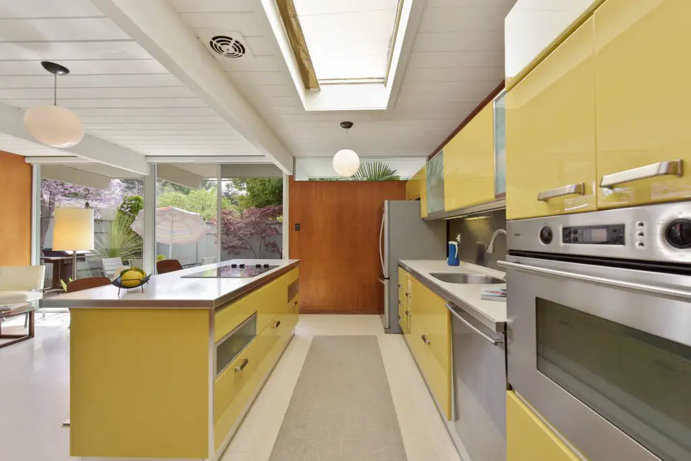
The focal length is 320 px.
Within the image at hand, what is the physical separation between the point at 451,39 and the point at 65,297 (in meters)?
2.55

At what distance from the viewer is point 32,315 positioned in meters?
3.75

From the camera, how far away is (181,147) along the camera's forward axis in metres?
4.54

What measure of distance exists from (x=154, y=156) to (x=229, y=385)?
15.0 feet

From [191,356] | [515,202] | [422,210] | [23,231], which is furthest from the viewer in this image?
[23,231]

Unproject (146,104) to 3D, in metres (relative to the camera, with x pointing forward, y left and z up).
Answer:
(3.00, 1.88, 1.19)

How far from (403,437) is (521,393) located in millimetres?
1137

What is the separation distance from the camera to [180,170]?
5.34 m

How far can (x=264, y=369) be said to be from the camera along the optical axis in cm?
244

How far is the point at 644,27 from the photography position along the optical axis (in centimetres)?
59

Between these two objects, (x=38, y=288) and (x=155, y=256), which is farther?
(x=155, y=256)

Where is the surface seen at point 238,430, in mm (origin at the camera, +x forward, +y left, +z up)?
(1936, 654, -1225)

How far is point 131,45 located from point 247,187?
322 cm

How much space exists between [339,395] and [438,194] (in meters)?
1.95

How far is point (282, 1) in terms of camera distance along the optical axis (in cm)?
181

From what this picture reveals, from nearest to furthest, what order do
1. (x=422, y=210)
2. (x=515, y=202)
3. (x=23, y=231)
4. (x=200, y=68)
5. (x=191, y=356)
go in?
(x=515, y=202) < (x=191, y=356) < (x=200, y=68) < (x=422, y=210) < (x=23, y=231)

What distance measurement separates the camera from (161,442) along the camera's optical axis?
1.53m

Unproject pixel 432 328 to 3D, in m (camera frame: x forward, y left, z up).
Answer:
(2.15, -0.59, -0.66)

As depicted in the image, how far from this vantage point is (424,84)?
8.29ft

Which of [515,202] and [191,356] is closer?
[515,202]

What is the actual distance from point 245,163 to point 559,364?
5.04 m

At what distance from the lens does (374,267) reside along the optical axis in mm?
4949

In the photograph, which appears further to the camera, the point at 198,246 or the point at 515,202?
the point at 198,246
